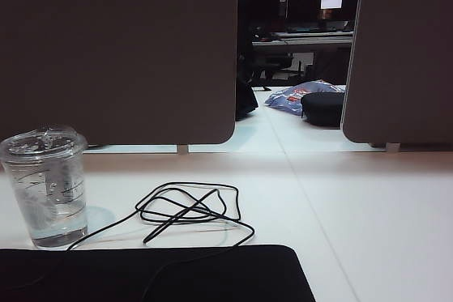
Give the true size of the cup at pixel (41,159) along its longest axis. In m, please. 0.134
